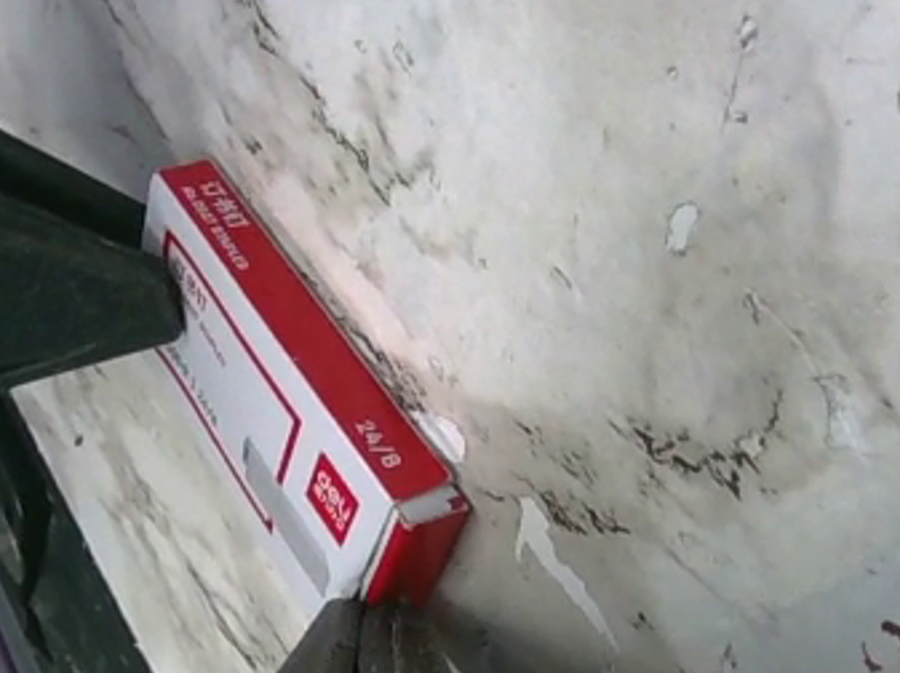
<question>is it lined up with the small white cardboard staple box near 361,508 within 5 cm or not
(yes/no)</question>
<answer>Yes.</answer>
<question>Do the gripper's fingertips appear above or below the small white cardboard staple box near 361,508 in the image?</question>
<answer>Below.</answer>
